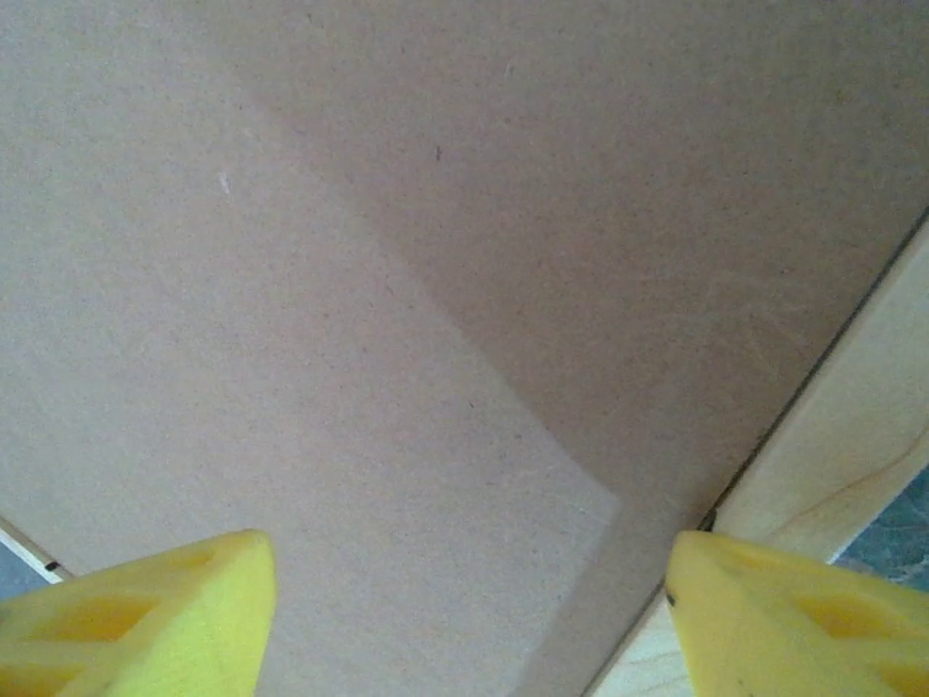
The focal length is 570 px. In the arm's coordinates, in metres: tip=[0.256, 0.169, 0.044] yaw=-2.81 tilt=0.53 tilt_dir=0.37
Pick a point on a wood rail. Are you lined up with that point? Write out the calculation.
Wood rail: pixel (857, 421)
Where the gripper would land: (543, 460)
Error right in the picture ≈ 0.048 m
Error up in the picture ≈ 0.026 m
Picture right, in the arm's axes = (cos(yaw), sin(yaw)) = (cos(-2.81), sin(-2.81)) = (-0.946, -0.326)
Picture up, in the arm's axes = (-sin(yaw), cos(yaw)) = (0.326, -0.946)
Move = error right × picture right + error up × picture up = 0.048 × (-0.946, -0.326) + 0.026 × (0.326, -0.946) = (-0.037, -0.040) m
Goal = tip + move = (0.256, 0.169) + (-0.037, -0.040) = (0.219, 0.129) m
Length of the move = √((-0.037)² + (-0.040)²) = 0.054 m
Lined up (within 0.02 m)? 0.054 ≥ 0.02, so no
